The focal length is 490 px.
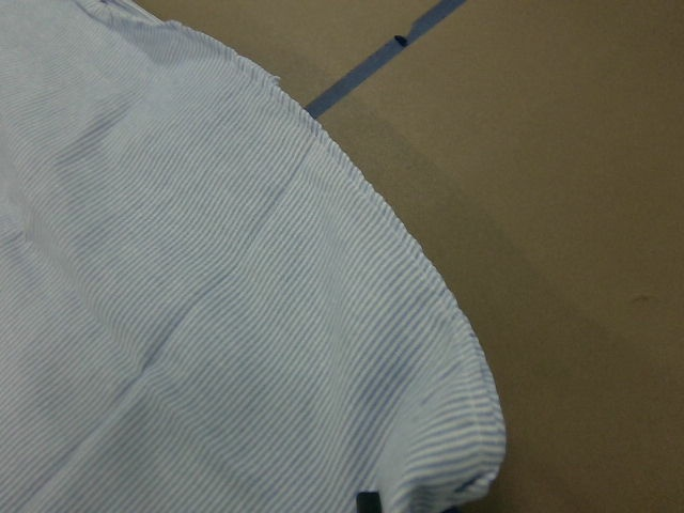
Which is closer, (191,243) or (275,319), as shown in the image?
(275,319)

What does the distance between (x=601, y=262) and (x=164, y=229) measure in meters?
0.186

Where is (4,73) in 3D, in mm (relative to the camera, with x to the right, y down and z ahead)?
(-197, -106, 286)

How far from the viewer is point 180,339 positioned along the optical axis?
203 mm

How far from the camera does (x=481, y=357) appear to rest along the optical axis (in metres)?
0.162

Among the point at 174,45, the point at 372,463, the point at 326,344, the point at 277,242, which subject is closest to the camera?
the point at 372,463

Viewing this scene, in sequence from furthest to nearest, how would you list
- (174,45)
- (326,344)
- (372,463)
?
(174,45) > (326,344) > (372,463)

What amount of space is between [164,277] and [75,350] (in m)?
0.049

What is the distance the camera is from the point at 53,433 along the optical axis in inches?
7.89

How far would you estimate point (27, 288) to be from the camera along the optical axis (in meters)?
0.231

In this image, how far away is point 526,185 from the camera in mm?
211

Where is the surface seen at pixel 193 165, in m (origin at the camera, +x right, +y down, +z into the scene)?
(-0.070, -0.042, 0.233)

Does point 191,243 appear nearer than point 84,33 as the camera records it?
Yes

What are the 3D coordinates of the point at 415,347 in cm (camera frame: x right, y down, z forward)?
(2.5, 3.3, 17.4)

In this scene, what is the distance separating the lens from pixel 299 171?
0.715 ft

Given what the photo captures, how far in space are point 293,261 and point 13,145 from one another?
17.3 centimetres

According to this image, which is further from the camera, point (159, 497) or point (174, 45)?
point (174, 45)

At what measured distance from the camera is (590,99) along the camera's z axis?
220 millimetres

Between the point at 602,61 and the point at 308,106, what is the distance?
0.456 ft

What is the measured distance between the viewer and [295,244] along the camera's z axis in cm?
20.9

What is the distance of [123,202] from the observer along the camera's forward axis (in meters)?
0.234

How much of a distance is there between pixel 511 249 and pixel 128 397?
166 millimetres

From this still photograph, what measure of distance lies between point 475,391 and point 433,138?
0.398 ft
